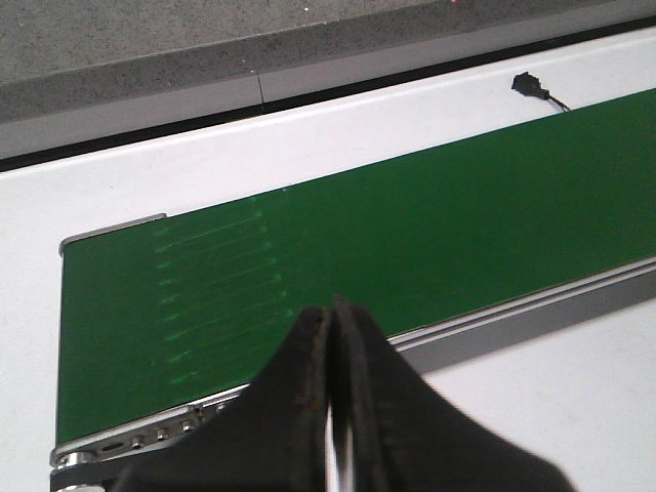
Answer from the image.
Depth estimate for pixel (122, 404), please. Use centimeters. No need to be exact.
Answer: 29 centimeters
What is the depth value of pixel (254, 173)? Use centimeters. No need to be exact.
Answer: 50 centimeters
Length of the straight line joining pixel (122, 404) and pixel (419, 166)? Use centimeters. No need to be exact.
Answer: 27 centimeters
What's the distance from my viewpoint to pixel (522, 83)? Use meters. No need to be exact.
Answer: 0.55 meters
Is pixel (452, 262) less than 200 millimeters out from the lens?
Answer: nope
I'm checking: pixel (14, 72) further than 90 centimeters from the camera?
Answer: nope
